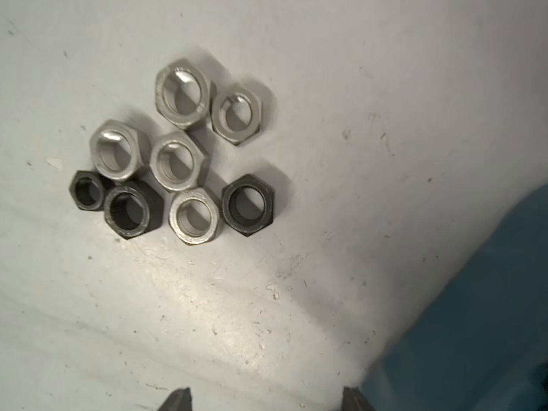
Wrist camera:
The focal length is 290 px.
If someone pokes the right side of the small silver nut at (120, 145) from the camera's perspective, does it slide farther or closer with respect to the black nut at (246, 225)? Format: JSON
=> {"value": "farther"}
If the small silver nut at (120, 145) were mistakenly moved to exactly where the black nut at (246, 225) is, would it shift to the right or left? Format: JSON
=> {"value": "right"}
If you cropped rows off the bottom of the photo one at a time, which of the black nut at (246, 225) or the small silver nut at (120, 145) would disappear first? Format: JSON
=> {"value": "the black nut"}
